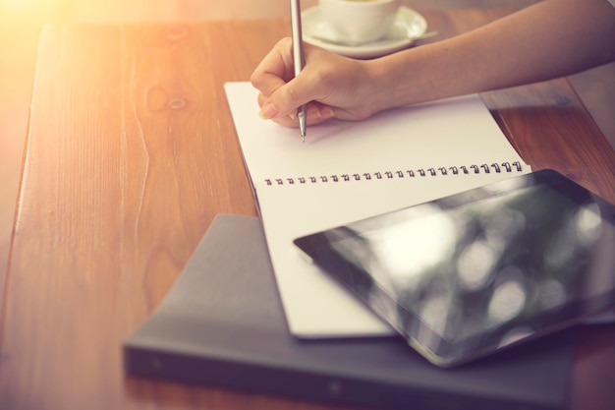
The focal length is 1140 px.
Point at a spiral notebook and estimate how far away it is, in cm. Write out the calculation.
Position in the image: (358, 186)
Edges: (266, 239), (487, 109)
Size in the image = √((487 − 266)² + (239 − 109)²) = 256 px
Real size ≈ 22.2 cm
Distance from the camera = focal length × real size / size in the image = 1140 × 22.2 / 256 = 98.9 cm
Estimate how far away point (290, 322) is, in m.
0.807
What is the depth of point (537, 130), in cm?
106.5
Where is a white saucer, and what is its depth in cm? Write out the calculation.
Position in the image: (366, 50)
Edges: (303, 34), (424, 31)
Size in the image = √((424 − 303)² + (34 − 31)²) = 121 px
Real size ≈ 13.1 cm
Distance from the camera = focal length × real size / size in the image = 1140 × 13.1 / 121 = 123.4 cm
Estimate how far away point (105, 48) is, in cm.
118.2
